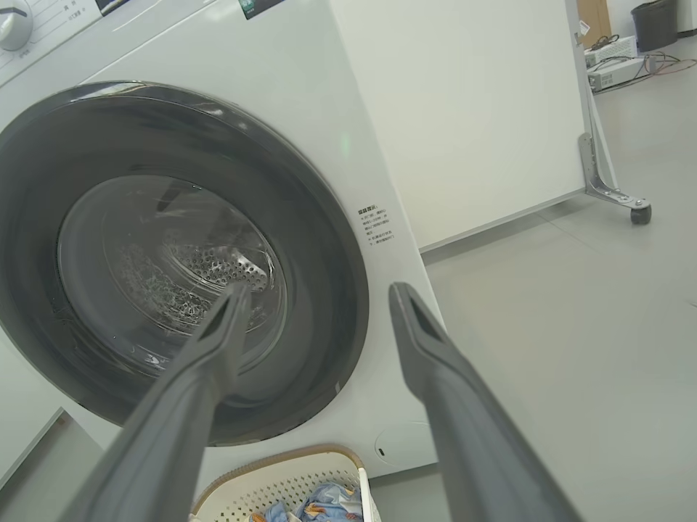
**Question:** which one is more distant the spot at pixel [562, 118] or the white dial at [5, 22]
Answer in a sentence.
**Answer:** Between the white dial at [5, 22] and the spot at pixel [562, 118], the one that lies farther from the camera is the spot at pixel [562, 118].

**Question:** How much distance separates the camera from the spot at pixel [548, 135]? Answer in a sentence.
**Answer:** Seen from the camera, the spot at pixel [548, 135] lies at a depth of 39.5 in.

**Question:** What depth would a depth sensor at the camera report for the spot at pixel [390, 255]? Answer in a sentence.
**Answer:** In camera coordinates, the spot at pixel [390, 255] has a depth of 16.1 in.

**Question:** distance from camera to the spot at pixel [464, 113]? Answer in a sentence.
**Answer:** From where the picture was taken, the spot at pixel [464, 113] is about 37.7 in away.

